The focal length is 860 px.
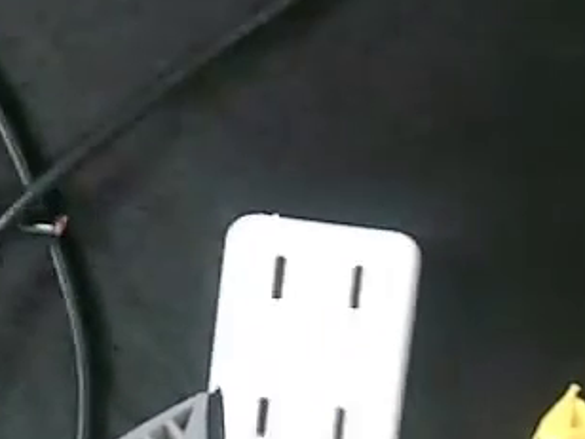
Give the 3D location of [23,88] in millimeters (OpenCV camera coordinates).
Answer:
(-47, -23, 153)

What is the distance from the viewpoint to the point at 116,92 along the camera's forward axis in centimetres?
15.2

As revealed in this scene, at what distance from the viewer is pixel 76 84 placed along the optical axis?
0.501ft

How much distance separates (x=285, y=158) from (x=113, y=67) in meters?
0.034

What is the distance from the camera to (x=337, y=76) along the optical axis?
150 mm

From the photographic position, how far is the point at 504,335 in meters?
0.148

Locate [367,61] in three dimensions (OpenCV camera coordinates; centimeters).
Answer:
(1.3, -2.7, 15.0)

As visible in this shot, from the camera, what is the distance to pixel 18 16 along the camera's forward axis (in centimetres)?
15.3

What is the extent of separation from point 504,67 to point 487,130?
11 millimetres

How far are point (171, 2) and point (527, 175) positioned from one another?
6.7 cm

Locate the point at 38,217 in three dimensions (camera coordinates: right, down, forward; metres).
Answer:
(-0.045, 0.000, 0.152)

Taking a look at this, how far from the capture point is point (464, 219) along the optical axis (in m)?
0.149

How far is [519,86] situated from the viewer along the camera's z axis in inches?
5.85

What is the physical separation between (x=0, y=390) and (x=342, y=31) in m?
0.088

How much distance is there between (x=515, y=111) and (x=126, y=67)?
6.7 cm

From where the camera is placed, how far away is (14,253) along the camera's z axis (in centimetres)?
15.3

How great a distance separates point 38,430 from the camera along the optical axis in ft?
0.501
